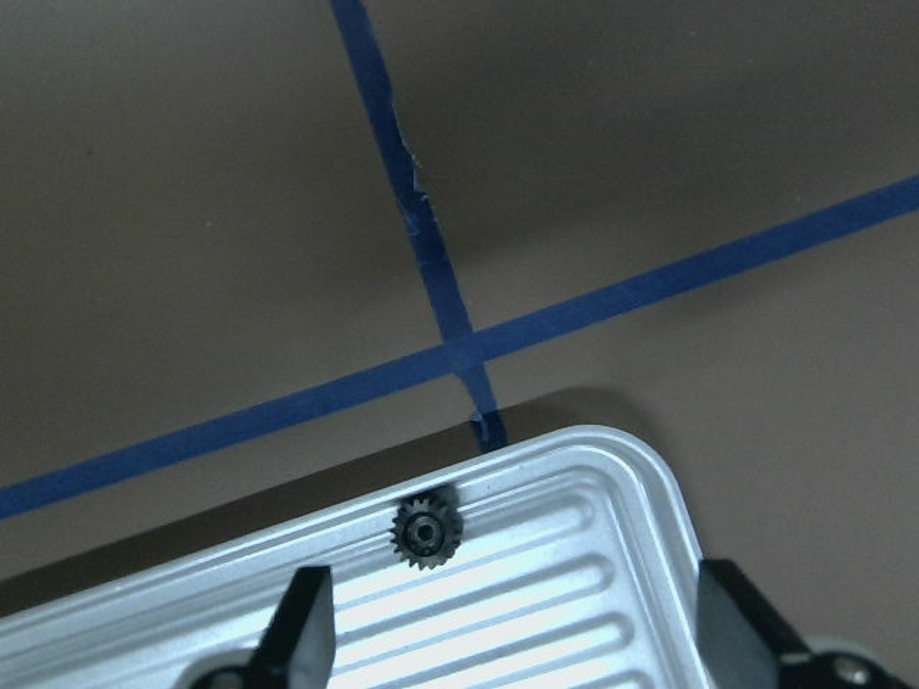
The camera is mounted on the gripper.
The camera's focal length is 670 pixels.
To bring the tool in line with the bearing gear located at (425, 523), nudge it left.
